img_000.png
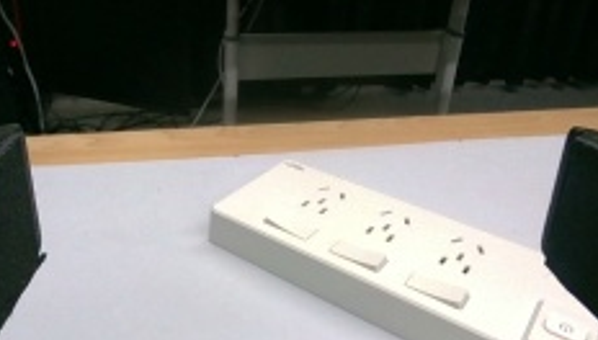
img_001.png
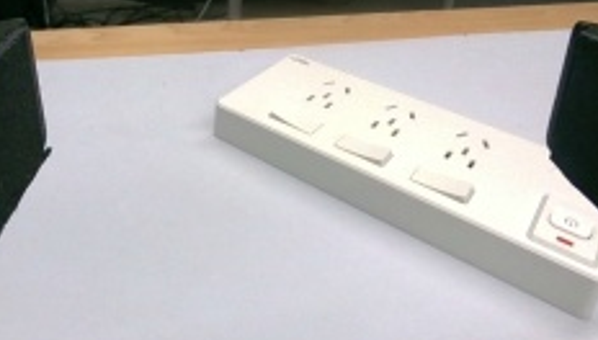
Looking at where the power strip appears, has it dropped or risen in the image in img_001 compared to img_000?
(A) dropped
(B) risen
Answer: B
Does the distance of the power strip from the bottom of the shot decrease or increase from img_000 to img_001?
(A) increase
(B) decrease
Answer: A
